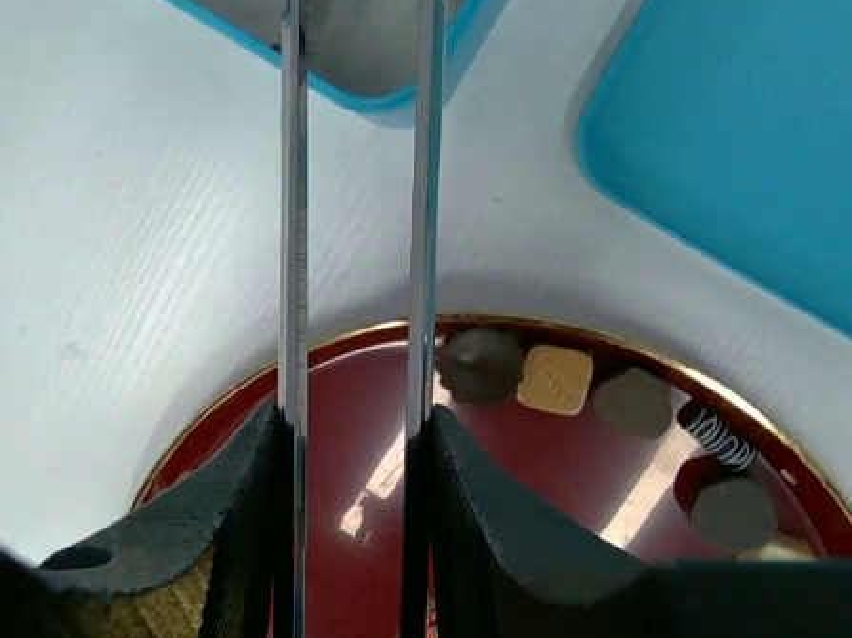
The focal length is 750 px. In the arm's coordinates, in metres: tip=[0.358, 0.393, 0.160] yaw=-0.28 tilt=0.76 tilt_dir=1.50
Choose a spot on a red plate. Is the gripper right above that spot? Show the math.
Red plate: at (629, 486)
Spot straight below the gripper: (429, 330)
Offset right in the picture ≈ 0.075 m
Offset up in the picture ≈ -0.054 m
Picture right, in the arm's axes = (cos(yaw), sin(yaw)) = (cos(-0.28), sin(-0.28)) = (0.961, -0.276)
Picture up, in the arm's axes = (-sin(yaw), cos(yaw)) = (0.276, 0.961)
Move = offset right × picture right + offset up × picture up = 0.075 × (0.961, -0.276) + (-0.054) × (0.276, 0.961) = (0.057, -0.073) m
Goal = tip + move = (0.358, 0.393) + (0.057, -0.073) = (0.415, 0.320) m
Length of the move = √(0.057² + (-0.073)²) = 0.093 m
Lined up (within 0.02 m)? 0.093 ≥ 0.02, so no
